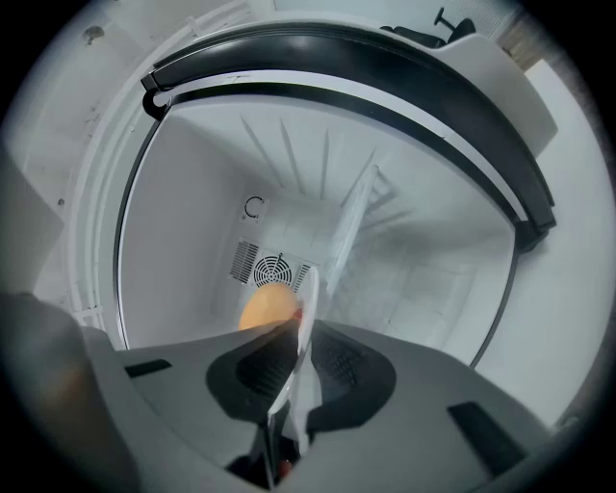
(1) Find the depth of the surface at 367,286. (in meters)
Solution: 0.284 meters
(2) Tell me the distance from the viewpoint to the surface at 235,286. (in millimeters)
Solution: 304 millimeters
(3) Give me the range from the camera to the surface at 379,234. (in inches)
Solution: 11.1 inches
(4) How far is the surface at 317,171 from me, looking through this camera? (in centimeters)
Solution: 16.7 centimeters
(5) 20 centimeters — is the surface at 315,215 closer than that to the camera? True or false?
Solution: false
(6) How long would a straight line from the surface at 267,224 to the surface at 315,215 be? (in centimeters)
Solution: 10.2 centimeters
